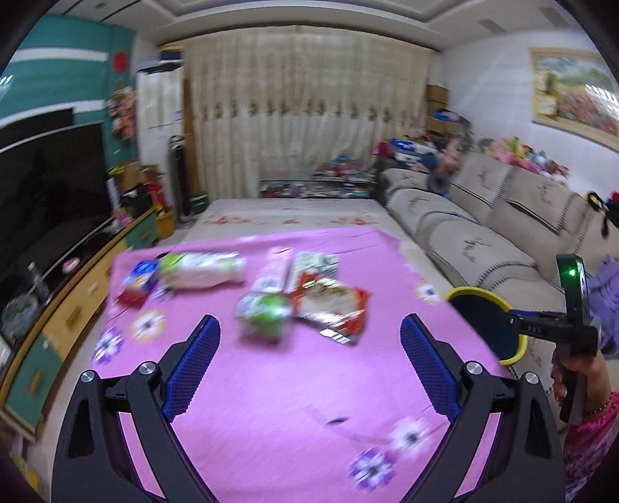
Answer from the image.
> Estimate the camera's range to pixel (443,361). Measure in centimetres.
Somewhere near 7.0 centimetres.
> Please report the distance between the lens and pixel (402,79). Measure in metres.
The depth is 2.093 metres.
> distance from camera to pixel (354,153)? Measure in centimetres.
It's 263.5 centimetres away.
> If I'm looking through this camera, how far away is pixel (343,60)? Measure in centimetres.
It's roughly 200.5 centimetres from the lens.
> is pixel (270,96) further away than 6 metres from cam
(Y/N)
N
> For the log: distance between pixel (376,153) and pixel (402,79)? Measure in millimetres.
roughly 1050 millimetres
